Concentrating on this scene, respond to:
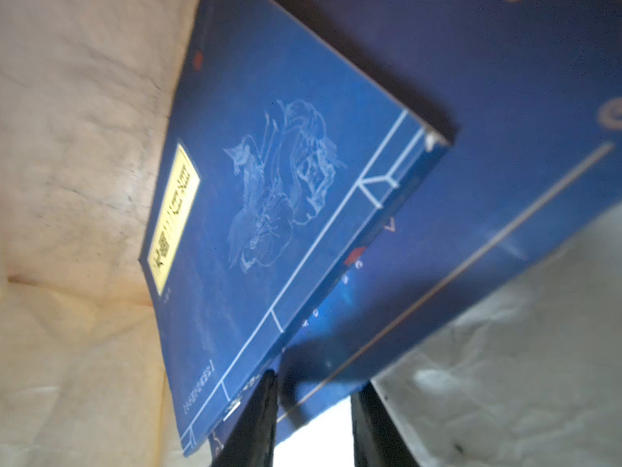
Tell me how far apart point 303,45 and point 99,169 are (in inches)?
5.39

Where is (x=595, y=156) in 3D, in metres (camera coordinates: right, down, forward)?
(0.045, -0.011, 0.042)

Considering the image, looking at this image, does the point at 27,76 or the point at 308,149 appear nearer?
the point at 308,149

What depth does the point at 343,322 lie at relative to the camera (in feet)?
0.252

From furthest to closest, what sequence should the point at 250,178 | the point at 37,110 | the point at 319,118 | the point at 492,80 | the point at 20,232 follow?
the point at 20,232
the point at 37,110
the point at 250,178
the point at 319,118
the point at 492,80

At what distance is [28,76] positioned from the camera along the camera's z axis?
0.376ft

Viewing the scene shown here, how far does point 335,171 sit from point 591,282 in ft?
0.208

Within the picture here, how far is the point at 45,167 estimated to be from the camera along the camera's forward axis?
13.8 cm

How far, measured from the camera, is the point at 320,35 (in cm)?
7.6

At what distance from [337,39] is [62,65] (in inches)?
4.96

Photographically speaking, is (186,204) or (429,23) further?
(186,204)

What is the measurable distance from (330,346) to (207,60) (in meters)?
0.116

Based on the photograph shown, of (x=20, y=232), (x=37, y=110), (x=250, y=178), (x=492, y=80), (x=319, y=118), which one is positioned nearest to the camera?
(x=492, y=80)

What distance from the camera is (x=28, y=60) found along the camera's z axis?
4.40 inches

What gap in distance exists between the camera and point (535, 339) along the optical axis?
2.63 inches

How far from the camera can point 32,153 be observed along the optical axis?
133 millimetres

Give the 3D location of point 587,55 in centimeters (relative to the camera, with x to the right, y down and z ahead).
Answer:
(4.4, -2.6, 4.2)

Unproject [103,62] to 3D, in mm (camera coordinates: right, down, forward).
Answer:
(-94, -72, 121)

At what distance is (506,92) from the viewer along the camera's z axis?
47mm

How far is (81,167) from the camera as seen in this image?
0.144 metres

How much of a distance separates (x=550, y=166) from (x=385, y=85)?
0.037 meters

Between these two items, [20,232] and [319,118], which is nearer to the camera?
[319,118]

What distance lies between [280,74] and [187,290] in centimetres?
10.2
